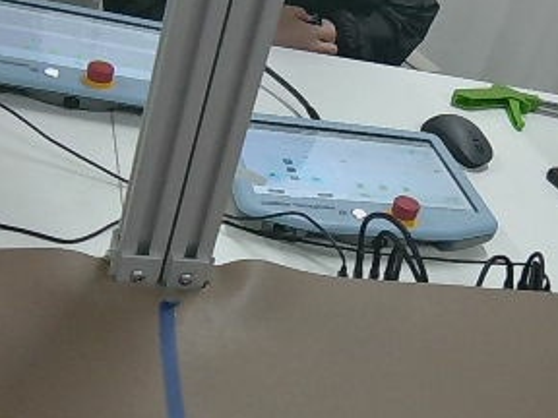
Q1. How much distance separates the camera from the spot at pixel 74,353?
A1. I'd estimate 557 mm.

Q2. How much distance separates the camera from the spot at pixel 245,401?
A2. I'd estimate 556 mm.

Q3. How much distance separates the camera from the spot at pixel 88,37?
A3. I'd estimate 1120 mm.

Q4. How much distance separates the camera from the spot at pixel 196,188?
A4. I'd estimate 587 mm.

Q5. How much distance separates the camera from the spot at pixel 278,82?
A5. I'd estimate 1196 mm.

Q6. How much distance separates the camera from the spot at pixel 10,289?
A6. I'd estimate 592 mm.

